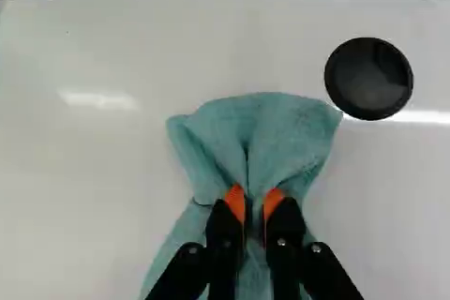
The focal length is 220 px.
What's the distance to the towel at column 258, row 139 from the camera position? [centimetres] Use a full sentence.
Seen from the camera, the towel at column 258, row 139 lies at a depth of 18 cm.

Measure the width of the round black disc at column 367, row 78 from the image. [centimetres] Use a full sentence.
The real width of the round black disc at column 367, row 78 is roughly 9 cm.

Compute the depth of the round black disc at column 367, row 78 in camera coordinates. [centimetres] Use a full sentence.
From the viewpoint of this photo, the round black disc at column 367, row 78 is 23 cm away.

